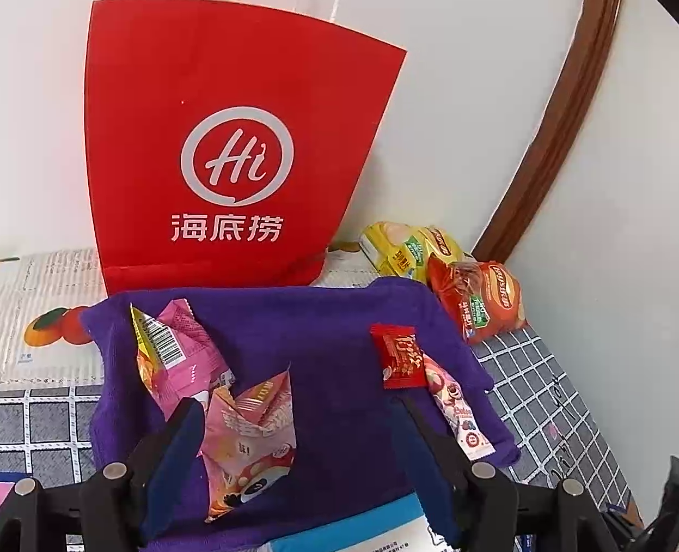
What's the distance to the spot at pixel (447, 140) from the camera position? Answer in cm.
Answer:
Looks like 47.4 centimeters.
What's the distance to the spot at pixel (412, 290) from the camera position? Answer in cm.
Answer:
Looks like 38.8 centimeters.
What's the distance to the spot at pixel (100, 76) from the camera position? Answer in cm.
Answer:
Looks like 14.1 centimeters.
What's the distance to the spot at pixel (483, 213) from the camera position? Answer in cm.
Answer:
Looks like 64.8 centimeters.
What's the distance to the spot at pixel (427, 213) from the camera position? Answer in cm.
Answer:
Looks like 56.9 centimeters.
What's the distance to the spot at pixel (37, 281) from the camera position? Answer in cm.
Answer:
Looks like 25.2 centimeters.
